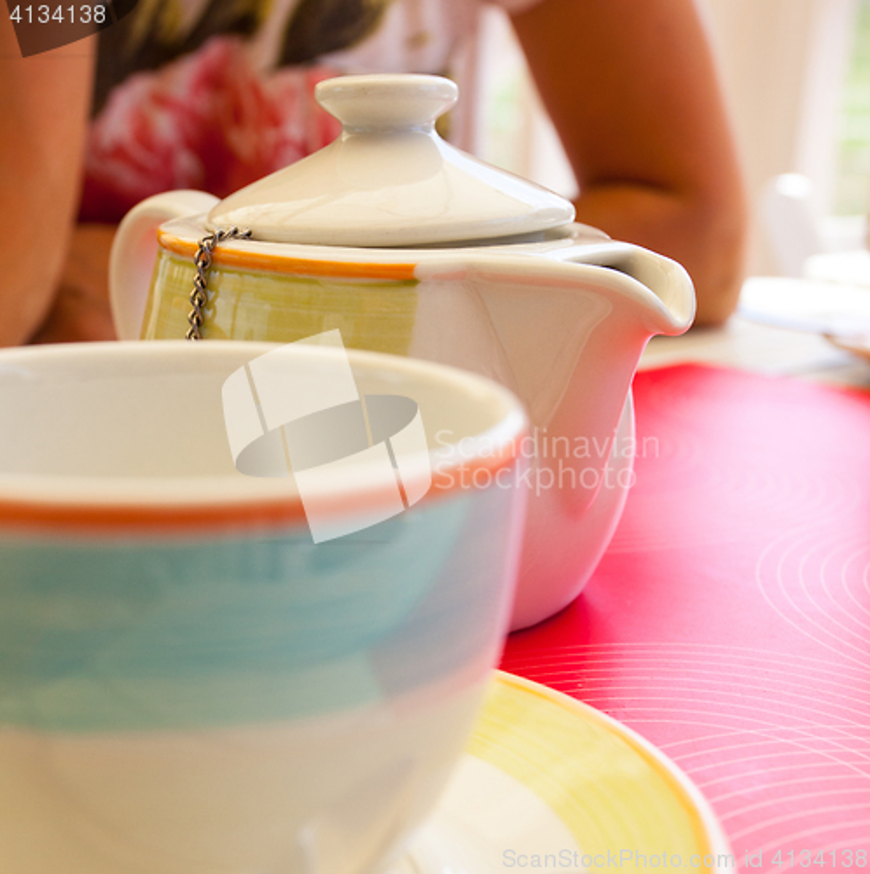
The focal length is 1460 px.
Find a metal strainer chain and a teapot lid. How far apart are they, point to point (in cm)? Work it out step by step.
Metal strainer chain: pixel (203, 275), depth ≈ 36.9 cm
Teapot lid: pixel (390, 177), depth ≈ 38.4 cm
Difference in the image plane ≈ 5.4 cm
Depth difference = 38.4 - 36.9 = 1.5 cm
Total distance = √(difference in the image plane² + depth difference²) = √(5.4² + 1.5²) = 5.6 cm
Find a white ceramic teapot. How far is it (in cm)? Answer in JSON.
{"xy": [427, 296], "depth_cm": 34.7}
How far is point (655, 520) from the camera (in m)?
0.455
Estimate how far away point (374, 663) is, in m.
0.240
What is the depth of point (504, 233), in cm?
38.1
